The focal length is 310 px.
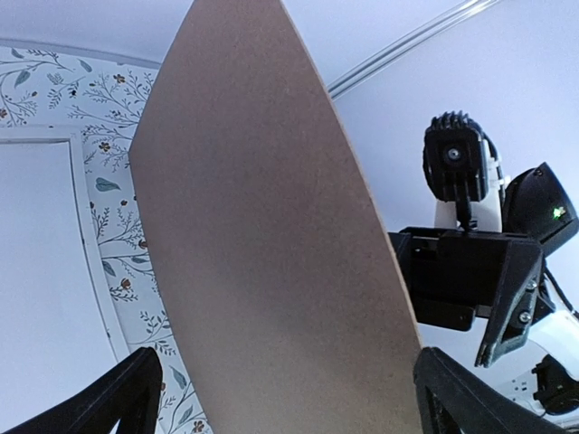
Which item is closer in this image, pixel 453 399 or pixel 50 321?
pixel 453 399

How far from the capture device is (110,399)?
0.062 meters

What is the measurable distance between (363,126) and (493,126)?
319mm

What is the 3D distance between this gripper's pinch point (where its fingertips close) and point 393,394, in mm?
45

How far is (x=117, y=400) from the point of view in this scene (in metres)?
0.064

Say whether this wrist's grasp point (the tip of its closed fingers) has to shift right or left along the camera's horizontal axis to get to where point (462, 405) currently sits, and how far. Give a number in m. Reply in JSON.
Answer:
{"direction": "right", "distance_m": 0.046}

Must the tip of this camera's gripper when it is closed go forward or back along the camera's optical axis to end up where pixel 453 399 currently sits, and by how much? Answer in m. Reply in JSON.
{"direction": "back", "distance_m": 0.028}

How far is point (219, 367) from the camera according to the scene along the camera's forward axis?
238mm

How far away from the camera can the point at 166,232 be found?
0.282m

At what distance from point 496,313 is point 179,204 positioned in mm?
234

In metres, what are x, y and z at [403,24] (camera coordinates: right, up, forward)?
(0.264, 0.426, 0.577)

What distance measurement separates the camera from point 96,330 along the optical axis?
0.847ft

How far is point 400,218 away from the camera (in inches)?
27.22

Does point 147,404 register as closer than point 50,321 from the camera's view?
Yes

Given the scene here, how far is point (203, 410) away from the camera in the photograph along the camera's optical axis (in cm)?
30.3

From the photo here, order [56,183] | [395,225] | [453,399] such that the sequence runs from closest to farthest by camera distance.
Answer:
[453,399], [56,183], [395,225]

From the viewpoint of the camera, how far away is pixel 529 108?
1.600 feet

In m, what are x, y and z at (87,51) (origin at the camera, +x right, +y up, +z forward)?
(-0.297, 0.241, 0.349)

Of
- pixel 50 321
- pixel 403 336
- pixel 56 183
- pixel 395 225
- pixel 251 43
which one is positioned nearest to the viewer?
pixel 403 336

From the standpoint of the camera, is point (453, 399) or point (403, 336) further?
point (403, 336)

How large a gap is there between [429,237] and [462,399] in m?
0.156

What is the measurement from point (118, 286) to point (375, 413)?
0.290 metres

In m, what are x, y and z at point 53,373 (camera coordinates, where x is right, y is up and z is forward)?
(-0.221, -0.153, 0.207)

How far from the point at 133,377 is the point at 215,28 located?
0.188 metres

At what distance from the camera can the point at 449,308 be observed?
0.186 metres

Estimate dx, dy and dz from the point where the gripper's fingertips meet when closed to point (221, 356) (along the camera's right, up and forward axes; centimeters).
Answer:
(-5.4, -6.5, 13.5)

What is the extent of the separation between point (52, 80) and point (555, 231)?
574 millimetres
